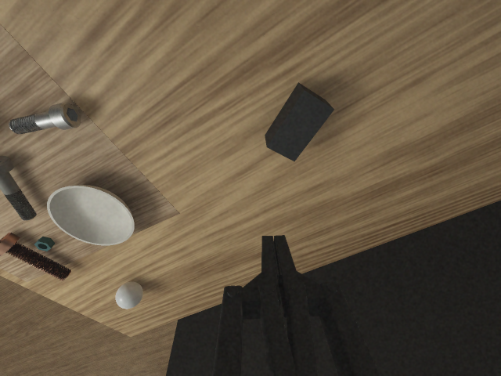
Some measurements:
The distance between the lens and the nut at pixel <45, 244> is 14.0 inches.
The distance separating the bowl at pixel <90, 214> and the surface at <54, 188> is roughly 2.1 inches.
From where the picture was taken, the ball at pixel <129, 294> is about 15.8 inches away.
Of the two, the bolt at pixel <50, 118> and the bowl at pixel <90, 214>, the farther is the bowl.
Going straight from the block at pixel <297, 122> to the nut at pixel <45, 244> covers 15.5 inches.
